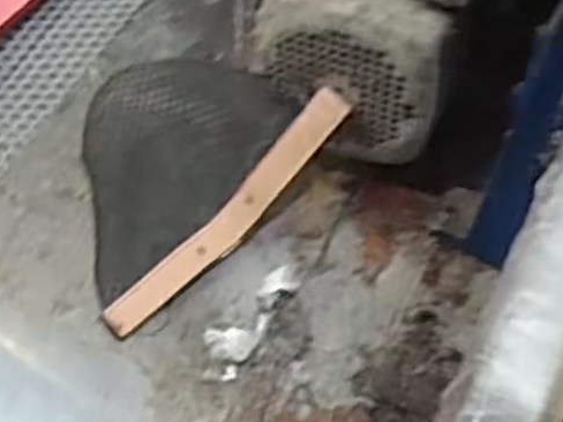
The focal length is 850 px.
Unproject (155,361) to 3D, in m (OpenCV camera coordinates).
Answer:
(-0.086, 0.102, 0.566)

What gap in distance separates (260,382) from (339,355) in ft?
0.180

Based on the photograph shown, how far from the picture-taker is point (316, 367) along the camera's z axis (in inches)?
21.78

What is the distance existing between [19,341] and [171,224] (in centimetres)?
14.0

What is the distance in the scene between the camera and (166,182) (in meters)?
0.639

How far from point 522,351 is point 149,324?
0.332 meters

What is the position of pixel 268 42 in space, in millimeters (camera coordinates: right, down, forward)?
(-11, -113, 575)

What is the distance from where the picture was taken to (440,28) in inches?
21.24

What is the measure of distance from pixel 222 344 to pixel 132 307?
7.1cm

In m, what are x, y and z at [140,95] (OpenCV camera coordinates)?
(-0.114, -0.092, 0.671)

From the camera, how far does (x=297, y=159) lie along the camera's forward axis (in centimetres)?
59.6

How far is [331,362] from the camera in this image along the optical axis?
21.88 inches

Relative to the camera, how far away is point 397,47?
0.533 meters

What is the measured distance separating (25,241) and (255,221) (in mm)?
170

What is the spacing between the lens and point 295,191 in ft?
2.156

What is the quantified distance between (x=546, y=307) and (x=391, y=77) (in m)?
0.278

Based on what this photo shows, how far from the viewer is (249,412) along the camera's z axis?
0.531 metres

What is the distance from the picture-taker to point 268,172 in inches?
23.57
